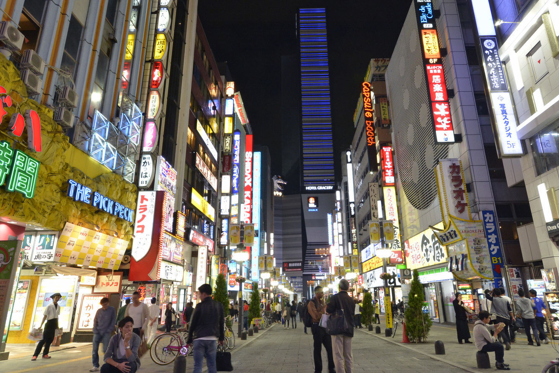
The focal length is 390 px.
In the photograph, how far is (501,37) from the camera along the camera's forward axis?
2083 cm

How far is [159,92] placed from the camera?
23.8 m

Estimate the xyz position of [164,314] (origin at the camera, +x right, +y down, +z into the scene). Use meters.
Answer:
(-7.33, 8.19, 26.14)

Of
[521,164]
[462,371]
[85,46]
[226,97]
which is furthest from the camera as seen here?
[226,97]

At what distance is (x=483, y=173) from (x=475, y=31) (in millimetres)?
9967

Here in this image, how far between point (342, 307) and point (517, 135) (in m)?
16.0

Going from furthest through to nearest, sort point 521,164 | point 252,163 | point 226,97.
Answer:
point 252,163
point 226,97
point 521,164

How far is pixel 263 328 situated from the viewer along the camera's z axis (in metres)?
32.9

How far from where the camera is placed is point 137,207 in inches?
844

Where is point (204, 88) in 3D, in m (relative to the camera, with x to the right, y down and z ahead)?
(-8.34, -11.06, 44.29)

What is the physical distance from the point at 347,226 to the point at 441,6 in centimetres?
4898

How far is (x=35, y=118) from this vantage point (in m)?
13.0

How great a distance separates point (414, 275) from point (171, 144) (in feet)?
69.4

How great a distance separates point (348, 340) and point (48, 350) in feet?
35.3

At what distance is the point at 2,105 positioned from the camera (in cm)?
1145

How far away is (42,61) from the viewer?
44.3 feet

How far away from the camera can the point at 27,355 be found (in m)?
14.5

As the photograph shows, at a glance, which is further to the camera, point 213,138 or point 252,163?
point 252,163

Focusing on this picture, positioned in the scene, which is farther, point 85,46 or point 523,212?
point 523,212

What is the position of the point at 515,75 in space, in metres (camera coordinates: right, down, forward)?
(12.32, -5.81, 19.76)

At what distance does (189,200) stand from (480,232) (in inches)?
955

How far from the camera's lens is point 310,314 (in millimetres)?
10351

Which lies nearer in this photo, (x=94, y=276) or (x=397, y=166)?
(x=94, y=276)
